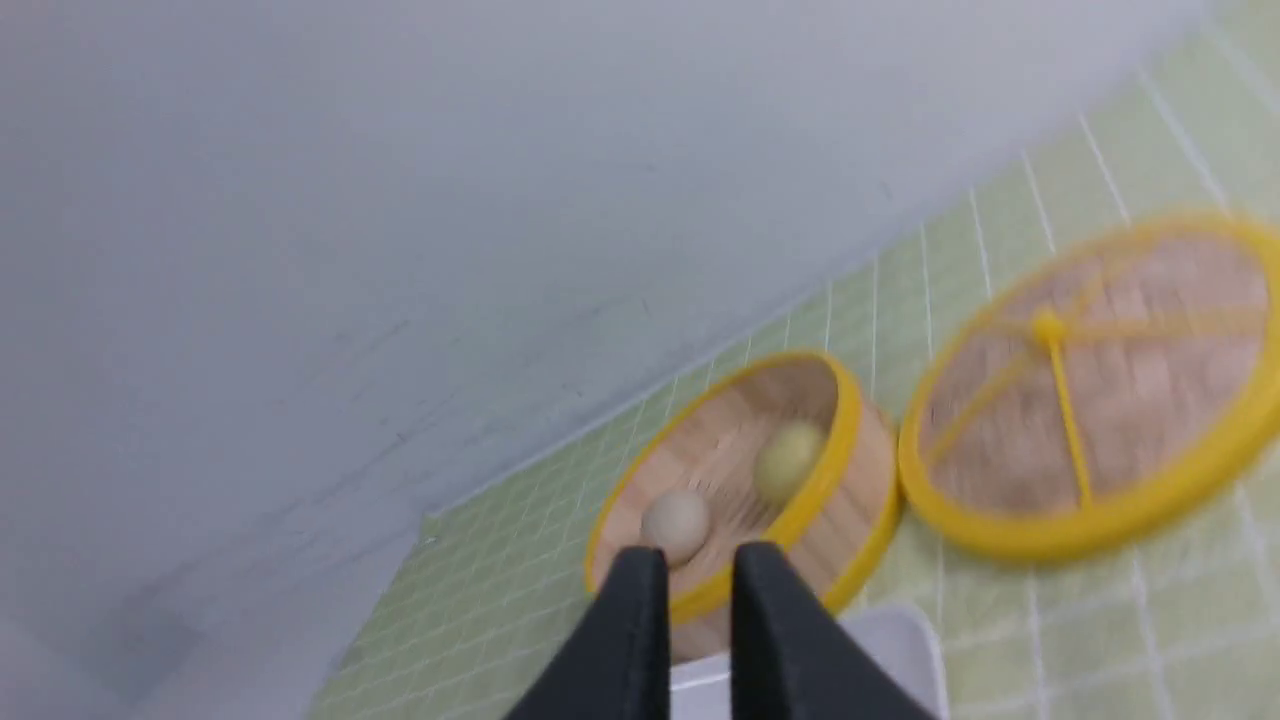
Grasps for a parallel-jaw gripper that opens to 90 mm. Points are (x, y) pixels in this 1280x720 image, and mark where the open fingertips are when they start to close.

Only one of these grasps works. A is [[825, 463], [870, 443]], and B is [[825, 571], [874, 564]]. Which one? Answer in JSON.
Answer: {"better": "A", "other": "misses"}

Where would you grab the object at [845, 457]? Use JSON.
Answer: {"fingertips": [[813, 436], [878, 494]]}

